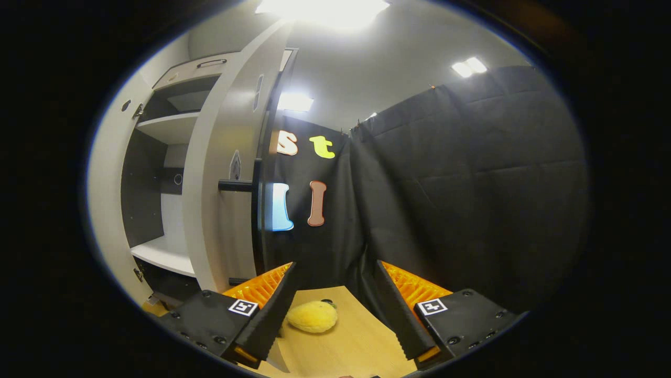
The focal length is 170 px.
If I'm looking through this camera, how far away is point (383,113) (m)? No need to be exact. 1.03 m
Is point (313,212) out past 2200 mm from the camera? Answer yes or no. no
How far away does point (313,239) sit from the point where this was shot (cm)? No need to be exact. 99 cm
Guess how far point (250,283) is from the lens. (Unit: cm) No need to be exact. 10 cm
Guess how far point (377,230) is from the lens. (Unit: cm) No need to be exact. 101 cm
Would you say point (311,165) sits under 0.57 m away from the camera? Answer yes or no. no
